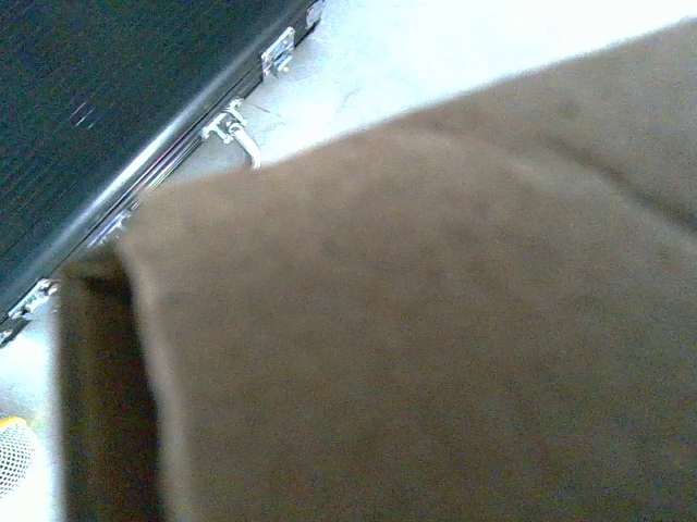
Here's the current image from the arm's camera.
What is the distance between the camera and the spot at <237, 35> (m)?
~0.227m
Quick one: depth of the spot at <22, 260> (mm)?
~210mm
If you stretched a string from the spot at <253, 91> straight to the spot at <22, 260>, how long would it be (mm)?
~171mm
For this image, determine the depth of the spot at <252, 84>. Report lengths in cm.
~26.1cm
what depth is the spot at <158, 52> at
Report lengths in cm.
~21.9cm
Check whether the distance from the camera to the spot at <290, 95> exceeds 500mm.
No
